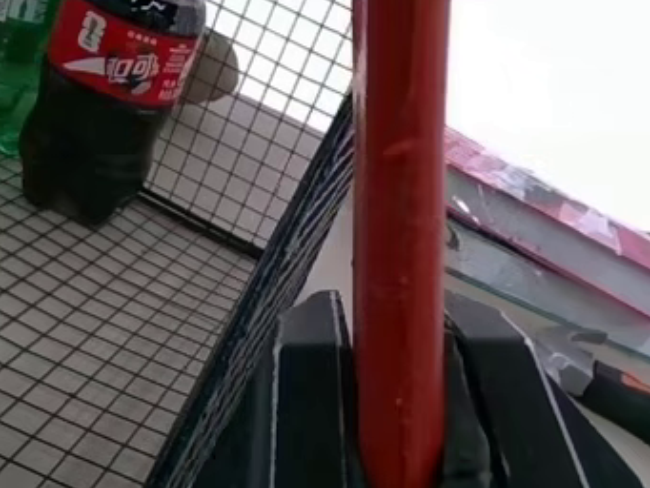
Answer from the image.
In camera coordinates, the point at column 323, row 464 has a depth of 6.2 centimeters.
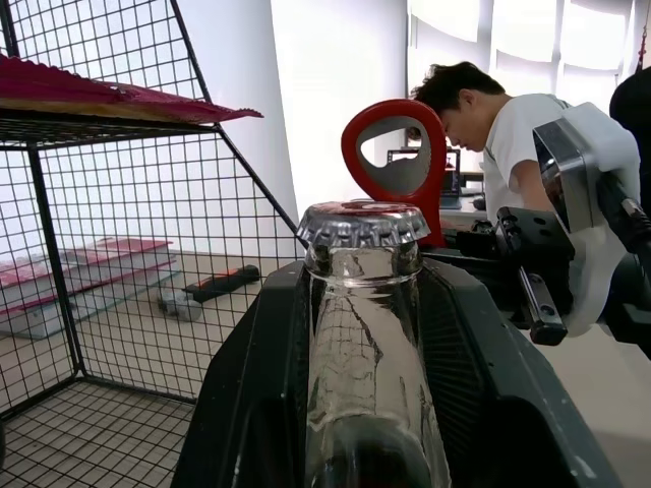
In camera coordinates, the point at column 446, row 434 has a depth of 6.8 centimeters.
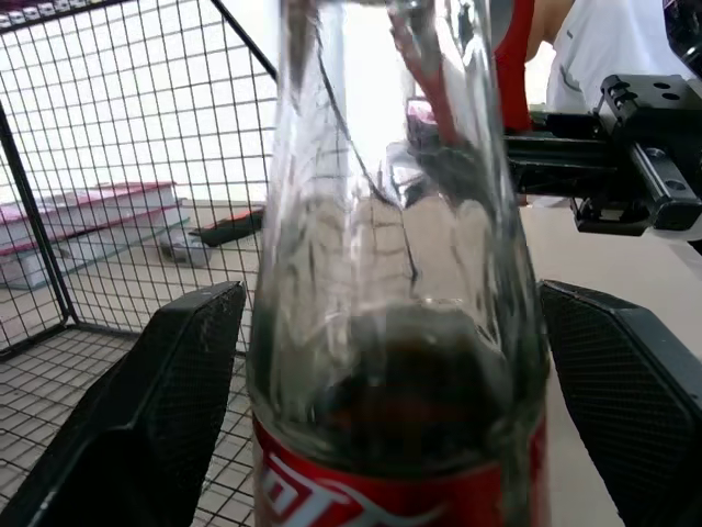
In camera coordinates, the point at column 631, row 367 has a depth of 6.7 centimeters.
